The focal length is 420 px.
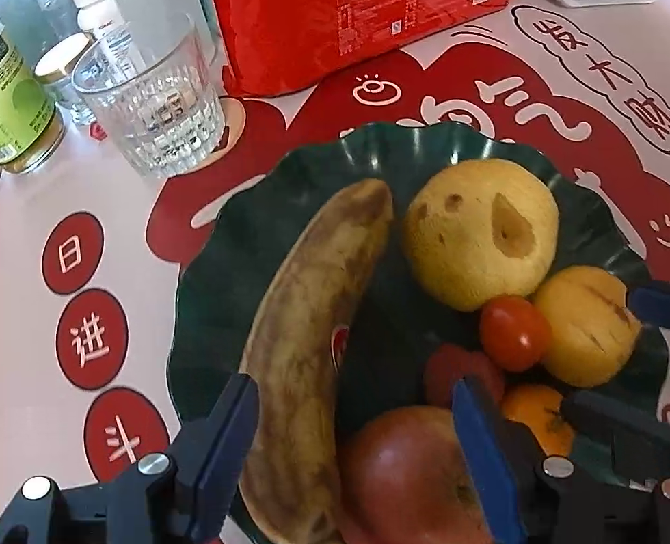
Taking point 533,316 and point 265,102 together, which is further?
point 265,102

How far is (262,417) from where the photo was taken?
0.420 ft

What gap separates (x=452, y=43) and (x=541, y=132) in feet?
0.38

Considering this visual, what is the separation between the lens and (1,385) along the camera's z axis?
8.11 inches

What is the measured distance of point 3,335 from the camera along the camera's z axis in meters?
0.22

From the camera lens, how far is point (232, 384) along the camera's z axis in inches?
4.30

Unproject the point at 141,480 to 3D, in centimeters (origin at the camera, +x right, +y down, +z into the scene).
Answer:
(-3.8, 4.0, 6.9)

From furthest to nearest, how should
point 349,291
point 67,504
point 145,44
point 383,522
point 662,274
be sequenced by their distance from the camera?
point 145,44
point 662,274
point 349,291
point 383,522
point 67,504

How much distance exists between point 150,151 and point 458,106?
0.683ft

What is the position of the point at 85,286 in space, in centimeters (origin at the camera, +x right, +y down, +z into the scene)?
(-15.6, 0.9, 23.1)

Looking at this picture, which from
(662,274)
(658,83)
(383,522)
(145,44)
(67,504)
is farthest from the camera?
(658,83)

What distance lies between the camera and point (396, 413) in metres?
0.14

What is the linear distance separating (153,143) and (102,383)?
14.5 centimetres

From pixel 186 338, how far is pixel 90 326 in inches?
3.31

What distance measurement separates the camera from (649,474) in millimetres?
77

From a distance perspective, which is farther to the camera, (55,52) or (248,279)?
(55,52)

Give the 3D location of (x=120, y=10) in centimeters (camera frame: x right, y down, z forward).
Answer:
(-16.0, -19.4, 23.8)

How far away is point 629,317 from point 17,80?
0.40 meters

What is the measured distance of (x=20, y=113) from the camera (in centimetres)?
24.0

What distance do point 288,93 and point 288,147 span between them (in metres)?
0.05

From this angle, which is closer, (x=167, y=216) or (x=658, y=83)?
(x=167, y=216)

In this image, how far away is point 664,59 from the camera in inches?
11.67

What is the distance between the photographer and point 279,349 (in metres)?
0.14
